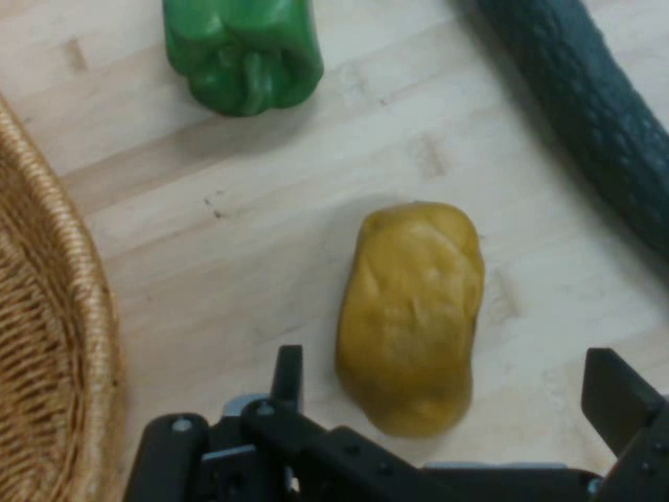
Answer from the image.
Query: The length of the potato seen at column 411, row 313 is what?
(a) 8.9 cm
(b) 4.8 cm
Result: (a) 8.9 cm
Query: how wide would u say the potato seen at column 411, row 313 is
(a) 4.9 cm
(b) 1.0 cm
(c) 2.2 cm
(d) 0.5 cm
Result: (a) 4.9 cm
